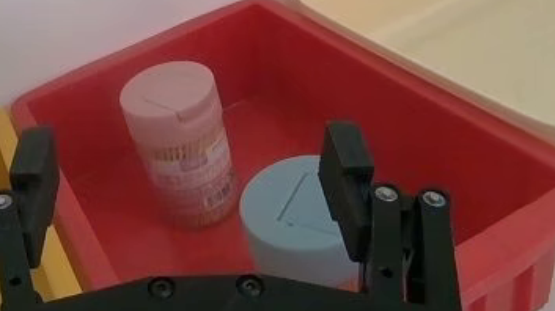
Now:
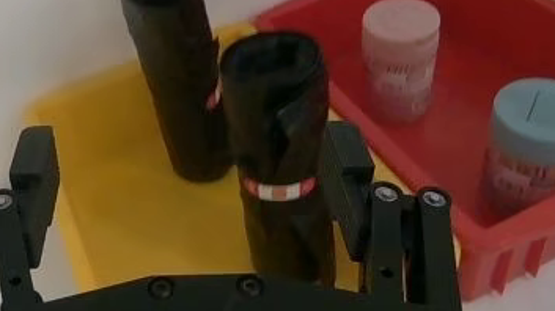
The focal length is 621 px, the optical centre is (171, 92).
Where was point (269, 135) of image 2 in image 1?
out of view
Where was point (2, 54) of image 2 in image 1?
out of view
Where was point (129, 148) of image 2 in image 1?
out of view
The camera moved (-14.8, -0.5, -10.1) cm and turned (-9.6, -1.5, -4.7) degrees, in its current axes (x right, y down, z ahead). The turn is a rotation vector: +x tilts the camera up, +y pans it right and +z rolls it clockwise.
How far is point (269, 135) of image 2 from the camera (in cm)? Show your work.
Same point in image 1: out of view, so can't triangulate
Depth by eye ~ 28.0 cm
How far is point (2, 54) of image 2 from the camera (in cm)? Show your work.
Same point in image 1: out of view, so can't triangulate
Depth by eye ~ 39.4 cm
